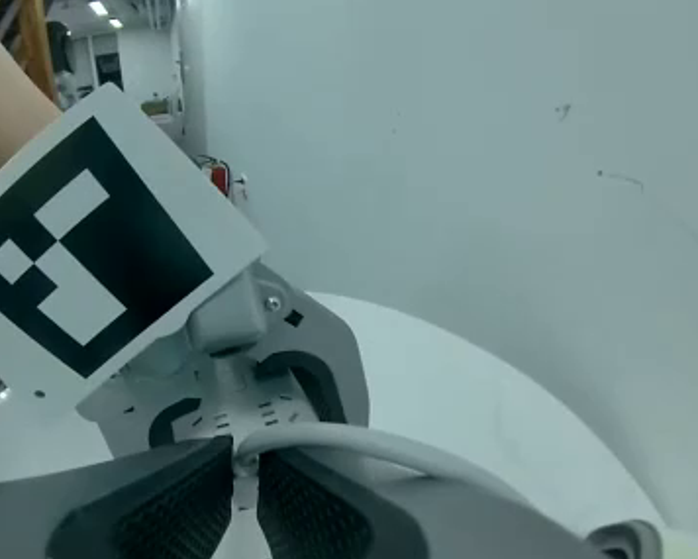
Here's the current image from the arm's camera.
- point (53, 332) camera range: 6 centimetres.
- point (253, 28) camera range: 85 centimetres.
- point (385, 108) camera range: 47 centimetres.
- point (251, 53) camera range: 91 centimetres.
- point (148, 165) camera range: 7 centimetres.
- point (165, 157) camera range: 7 centimetres.
